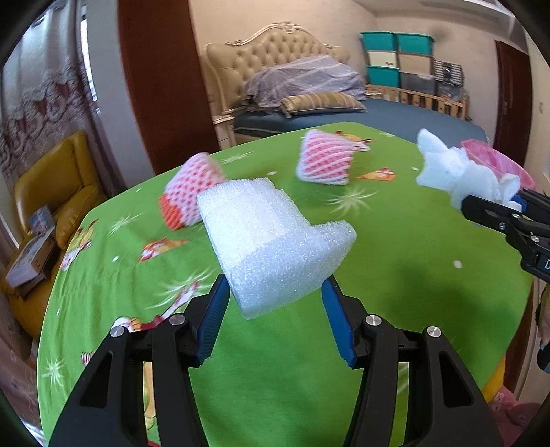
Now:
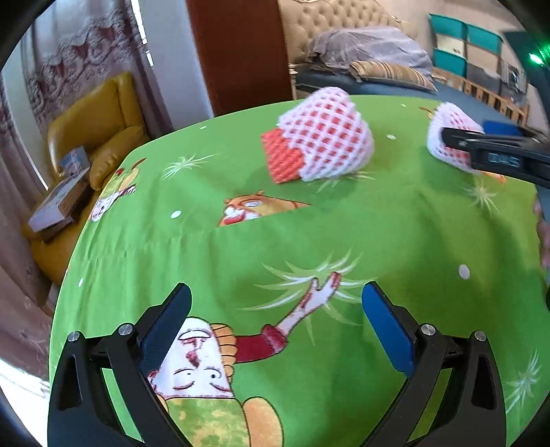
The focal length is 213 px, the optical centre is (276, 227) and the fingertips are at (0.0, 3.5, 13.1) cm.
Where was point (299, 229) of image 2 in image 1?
[181, 257]
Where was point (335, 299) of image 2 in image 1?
[194, 297]
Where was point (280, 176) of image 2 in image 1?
[172, 225]
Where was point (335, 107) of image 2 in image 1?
[193, 170]
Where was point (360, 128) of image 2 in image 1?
[210, 182]
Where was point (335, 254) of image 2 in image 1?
[198, 270]
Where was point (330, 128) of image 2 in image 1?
[191, 187]
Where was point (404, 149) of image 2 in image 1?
[278, 181]
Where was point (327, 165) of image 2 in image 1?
[196, 213]
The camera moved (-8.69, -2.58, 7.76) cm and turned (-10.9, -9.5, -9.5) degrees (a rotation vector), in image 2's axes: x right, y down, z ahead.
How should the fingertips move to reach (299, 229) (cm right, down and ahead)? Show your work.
Match in image 1: (181, 257)
Lens distortion: too large to triangulate
Depth by eye ≈ 15.8 cm
Right of the camera = (x - centre x) · depth / focal length = (299 - 276) · 15.8 / 213 = 1.7 cm
Down from the camera = (y - centre y) · depth / focal length = (229 - 227) · 15.8 / 213 = 0.1 cm
Offset = (right, down, depth) - fingertips = (1.7, 0.1, 15.8) - (0.0, 3.5, 13.1) = (1.7, -3.4, 2.7) cm
Between the fingers? no
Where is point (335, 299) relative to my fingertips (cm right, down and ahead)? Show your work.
Match in image 1: (194, 297)
Lens distortion: too large to triangulate
Depth by eye ≈ 12.0 cm
Right of the camera ≈ 3.6 cm
Down from the camera ≈ 4.3 cm
Offset = (right, down, depth) - fingertips = (3.6, 4.3, 12.0) - (0.0, 3.5, 13.1) = (3.6, 0.8, -1.1) cm
Between the fingers? maybe
